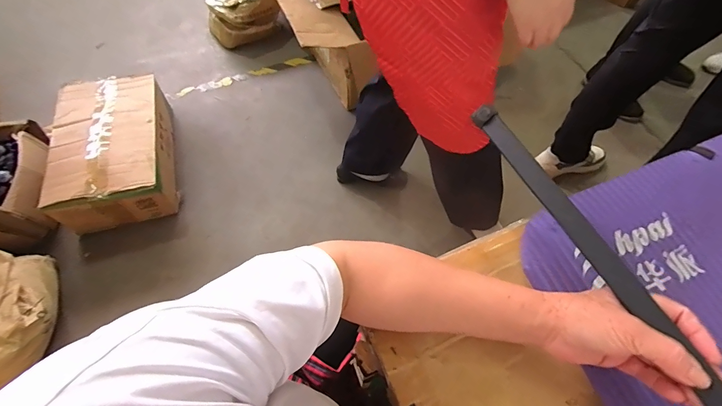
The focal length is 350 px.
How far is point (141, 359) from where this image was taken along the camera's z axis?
172 mm

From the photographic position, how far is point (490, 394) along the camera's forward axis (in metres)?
0.313

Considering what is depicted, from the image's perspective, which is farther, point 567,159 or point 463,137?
point 567,159

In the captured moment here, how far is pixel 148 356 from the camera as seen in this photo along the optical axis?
0.175 metres

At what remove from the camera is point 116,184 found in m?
1.010

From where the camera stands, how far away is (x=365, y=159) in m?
1.089

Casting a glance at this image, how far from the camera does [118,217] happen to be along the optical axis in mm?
1052

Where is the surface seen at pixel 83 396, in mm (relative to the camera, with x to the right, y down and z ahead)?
(-118, 83, 149)

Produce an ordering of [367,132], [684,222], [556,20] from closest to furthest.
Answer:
[684,222]
[556,20]
[367,132]

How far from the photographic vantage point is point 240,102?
142.2 cm

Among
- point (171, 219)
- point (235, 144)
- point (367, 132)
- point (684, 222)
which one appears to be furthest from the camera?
point (235, 144)

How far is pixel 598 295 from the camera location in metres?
0.287

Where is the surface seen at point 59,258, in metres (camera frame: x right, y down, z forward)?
(-0.901, 0.166, 1.041)

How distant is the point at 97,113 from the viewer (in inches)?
44.84

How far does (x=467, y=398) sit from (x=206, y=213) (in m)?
1.063

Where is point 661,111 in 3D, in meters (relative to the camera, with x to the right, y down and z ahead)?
(1.266, -0.386, 1.470)

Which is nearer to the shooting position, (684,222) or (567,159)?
(684,222)

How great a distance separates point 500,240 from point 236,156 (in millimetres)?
1124

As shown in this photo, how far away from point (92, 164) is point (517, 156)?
1150 mm

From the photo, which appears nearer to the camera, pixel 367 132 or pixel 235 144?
pixel 367 132

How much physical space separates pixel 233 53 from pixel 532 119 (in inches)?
53.68

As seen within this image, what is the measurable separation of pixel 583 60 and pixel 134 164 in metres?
2.308

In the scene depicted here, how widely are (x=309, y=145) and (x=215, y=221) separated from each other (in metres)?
0.414
